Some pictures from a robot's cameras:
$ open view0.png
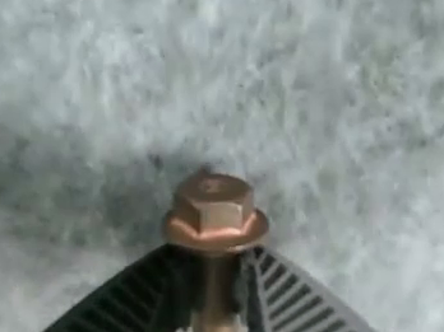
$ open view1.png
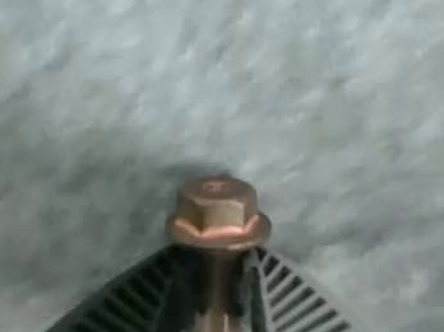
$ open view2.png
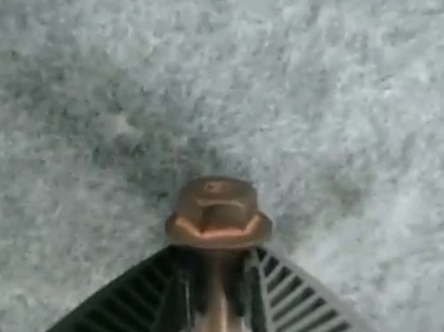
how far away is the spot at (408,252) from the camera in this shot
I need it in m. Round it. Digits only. 0.12
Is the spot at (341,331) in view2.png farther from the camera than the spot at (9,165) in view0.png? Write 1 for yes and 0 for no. 0
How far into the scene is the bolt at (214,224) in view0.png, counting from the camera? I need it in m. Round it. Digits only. 0.11
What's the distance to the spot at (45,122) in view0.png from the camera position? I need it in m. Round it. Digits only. 0.11
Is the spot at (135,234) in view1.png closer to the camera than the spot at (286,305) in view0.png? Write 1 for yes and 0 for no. 0
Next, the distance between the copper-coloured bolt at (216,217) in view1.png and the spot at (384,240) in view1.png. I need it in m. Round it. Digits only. 0.03
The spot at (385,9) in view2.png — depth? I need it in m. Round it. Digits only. 0.11
